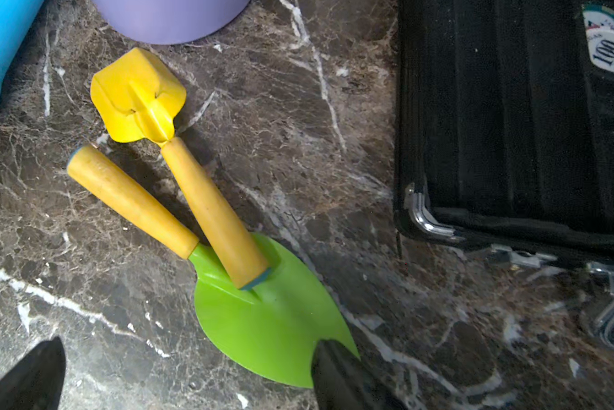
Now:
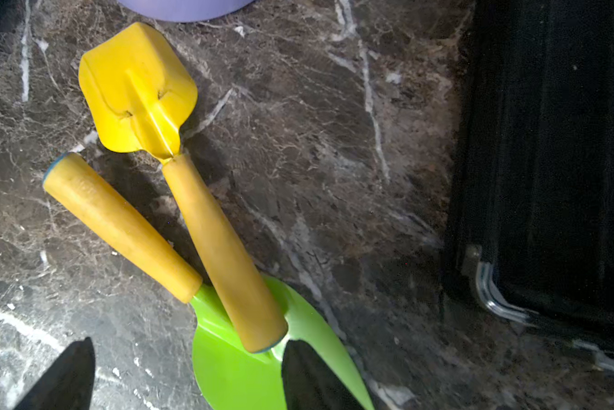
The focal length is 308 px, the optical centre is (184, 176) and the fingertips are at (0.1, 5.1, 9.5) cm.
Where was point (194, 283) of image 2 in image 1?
[192, 241]
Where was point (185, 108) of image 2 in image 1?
[177, 103]
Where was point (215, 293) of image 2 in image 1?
[210, 248]
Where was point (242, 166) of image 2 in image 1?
[226, 150]
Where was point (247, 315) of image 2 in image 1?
[236, 257]
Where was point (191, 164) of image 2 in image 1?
[184, 146]
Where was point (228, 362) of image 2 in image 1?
[226, 306]
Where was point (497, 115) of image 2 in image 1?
[417, 87]
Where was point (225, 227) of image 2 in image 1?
[215, 191]
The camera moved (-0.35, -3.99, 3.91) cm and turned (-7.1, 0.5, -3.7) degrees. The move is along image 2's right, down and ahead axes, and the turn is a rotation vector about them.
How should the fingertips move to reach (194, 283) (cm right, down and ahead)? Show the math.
In image 1: (192, 241)
Lens distortion: small
With the camera's turn undone = (192, 241) rotated by (7.1, -0.5, 3.7) degrees = (186, 202)
Disparity in y = 202 - 283 = -81 px
Pixels from centre = 202 - 176 = 26 px
Depth = (focal length * move down - pixels from centre * move ahead) / disparity = (308 * (-3.99) - 26 * 3.91) / (-81) = (-1228.92 - 101.66) / (-81) = -1330.58 / (-81) = 16.4 cm
Right of the camera ≈ 0.6 cm
Down from the camera ≈ 5.3 cm
From the fingertips = (right, down, depth) - fingertips = (0.6, 5.3, 16.4) - (0.1, 5.1, 9.5) = (0.5, 0.2, 6.9) cm
Between the fingers? no
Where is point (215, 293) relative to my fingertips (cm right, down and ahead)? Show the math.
In image 1: (210, 248)
Lens distortion: small
With the camera's turn undone = (210, 248) rotated by (7.1, -0.5, 3.7) degrees = (203, 210)
Disparity in y = 210 - 293 = -83 px
Pixels from centre = 210 - 176 = 34 px
Depth = (focal length * move down - pixels from centre * move ahead) / disparity = (308 * (-3.99) - 34 * 3.91) / (-83) = (-1228.92 - 132.94) / (-83) = -1361.86 / (-83) = 16.4 cm
Right of the camera ≈ 1.7 cm
Down from the camera ≈ 5.8 cm
From the fingertips = (right, down, depth) - fingertips = (1.7, 5.8, 16.4) - (0.1, 5.1, 9.5) = (1.6, 0.7, 6.9) cm
Between the fingers? no
